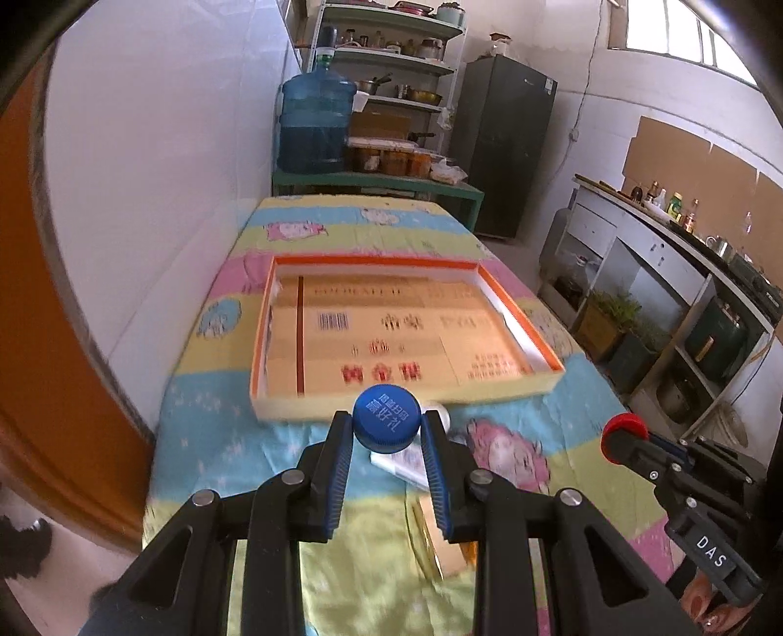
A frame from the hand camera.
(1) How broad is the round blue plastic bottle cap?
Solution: about 2.8 centimetres
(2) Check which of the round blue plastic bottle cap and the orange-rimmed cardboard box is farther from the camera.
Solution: the orange-rimmed cardboard box
